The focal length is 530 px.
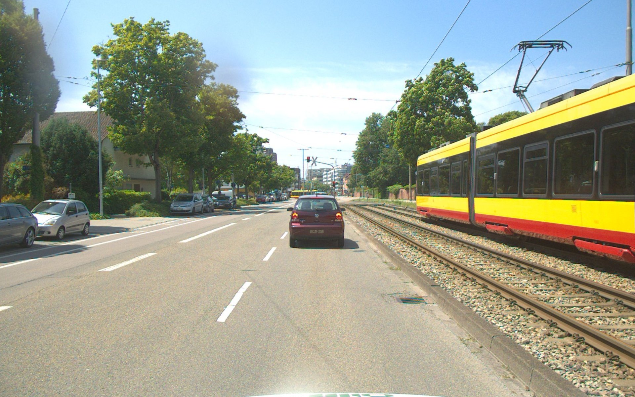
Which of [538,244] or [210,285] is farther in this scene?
[538,244]

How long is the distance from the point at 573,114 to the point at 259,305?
7950mm

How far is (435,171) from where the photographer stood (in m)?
25.1

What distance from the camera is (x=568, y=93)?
12482 mm

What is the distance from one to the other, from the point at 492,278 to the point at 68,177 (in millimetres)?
33329

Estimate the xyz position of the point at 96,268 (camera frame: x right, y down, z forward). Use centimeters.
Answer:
(-479, 147, 1131)

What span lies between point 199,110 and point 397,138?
27116mm

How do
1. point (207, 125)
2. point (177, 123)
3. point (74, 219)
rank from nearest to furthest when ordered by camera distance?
point (74, 219) → point (177, 123) → point (207, 125)

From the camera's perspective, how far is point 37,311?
22.9 feet

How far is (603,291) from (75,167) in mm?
36267

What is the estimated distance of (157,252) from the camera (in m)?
13.9

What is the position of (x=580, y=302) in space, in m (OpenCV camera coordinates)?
(3.77, 1.49, 7.79)

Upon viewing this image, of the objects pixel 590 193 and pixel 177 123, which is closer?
pixel 590 193

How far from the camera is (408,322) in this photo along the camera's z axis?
6.58m

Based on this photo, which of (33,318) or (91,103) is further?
(91,103)

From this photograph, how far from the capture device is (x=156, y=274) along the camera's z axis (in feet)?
33.3

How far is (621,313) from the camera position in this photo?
22.7ft

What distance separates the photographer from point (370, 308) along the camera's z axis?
7.36 meters

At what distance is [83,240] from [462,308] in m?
19.1

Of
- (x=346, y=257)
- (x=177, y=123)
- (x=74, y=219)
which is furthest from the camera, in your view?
(x=177, y=123)

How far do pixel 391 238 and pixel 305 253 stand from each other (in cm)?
546

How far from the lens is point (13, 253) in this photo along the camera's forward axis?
1726 centimetres

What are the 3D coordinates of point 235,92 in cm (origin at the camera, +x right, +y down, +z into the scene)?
(-908, -1018, 5559)
